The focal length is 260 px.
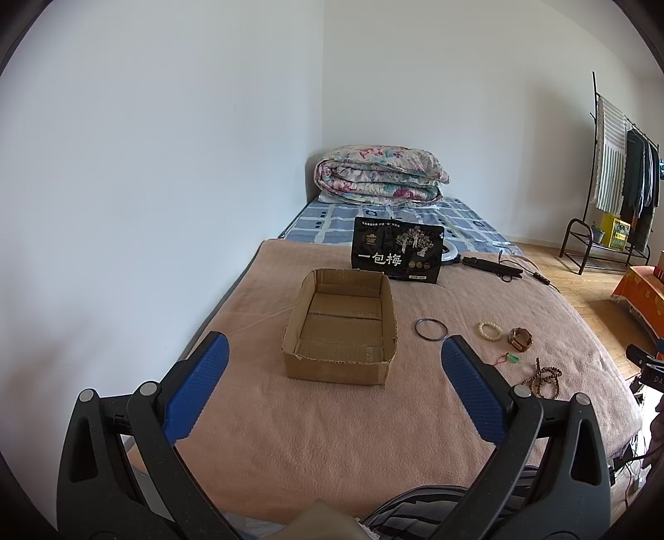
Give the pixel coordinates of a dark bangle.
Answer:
(431, 330)

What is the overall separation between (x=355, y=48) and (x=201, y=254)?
1.746 metres

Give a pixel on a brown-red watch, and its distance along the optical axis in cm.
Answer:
[520, 339], 42.6 cm

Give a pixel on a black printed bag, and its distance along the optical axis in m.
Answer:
[397,256], 0.643 m

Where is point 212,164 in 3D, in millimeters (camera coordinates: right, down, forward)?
(-257, -209, 477)

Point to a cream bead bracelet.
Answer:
(490, 331)

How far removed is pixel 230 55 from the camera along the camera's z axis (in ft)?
1.364

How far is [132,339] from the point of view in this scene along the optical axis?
28.6 cm

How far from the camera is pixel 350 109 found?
1.552 metres

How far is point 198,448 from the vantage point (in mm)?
246

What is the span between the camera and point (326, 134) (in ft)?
5.431

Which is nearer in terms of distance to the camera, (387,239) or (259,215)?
(387,239)

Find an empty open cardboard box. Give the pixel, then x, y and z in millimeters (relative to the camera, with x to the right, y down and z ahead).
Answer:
(340, 332), at (15, 133, 475)

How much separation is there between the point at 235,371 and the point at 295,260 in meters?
0.408

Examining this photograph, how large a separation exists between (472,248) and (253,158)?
2.722 feet

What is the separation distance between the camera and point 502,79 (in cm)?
124.4

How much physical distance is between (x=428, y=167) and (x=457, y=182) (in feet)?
2.103

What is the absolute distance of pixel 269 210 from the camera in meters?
0.851

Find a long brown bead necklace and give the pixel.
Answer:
(544, 378)

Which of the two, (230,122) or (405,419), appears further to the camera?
(230,122)

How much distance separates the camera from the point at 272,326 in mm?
488

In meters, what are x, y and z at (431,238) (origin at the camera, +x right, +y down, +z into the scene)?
(0.251, -0.061, 0.618)

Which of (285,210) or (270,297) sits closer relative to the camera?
(270,297)
